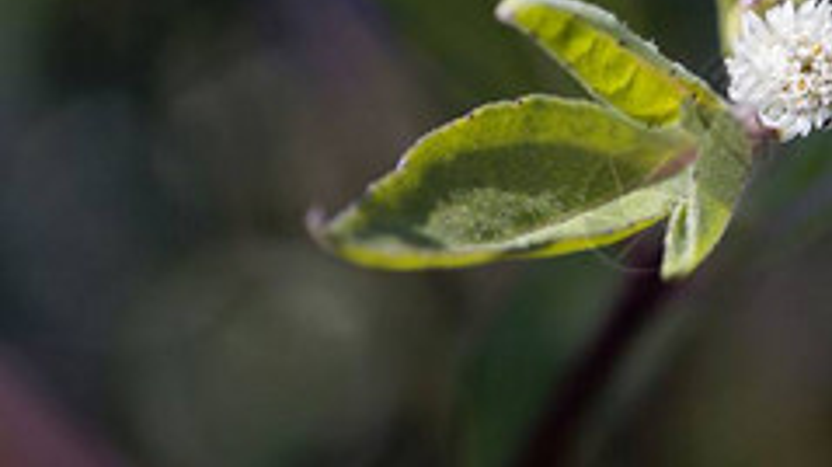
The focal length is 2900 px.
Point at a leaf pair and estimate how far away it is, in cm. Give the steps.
Position in the image: (562, 162)
Opposite edges: (315, 231), (729, 113)
Apparent span = sqrt((729 - 315)^2 + (231 - 113)^2) = 430 px
Real span ≈ 2.0 cm
Distance from the camera = focal length * real span / apparent span = 2900 * 2.0 / 430 = 13.5 cm
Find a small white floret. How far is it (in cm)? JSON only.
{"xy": [802, 67], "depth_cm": 14.0}
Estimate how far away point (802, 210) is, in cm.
17.2
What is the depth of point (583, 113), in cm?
14.0
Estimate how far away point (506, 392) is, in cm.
19.7
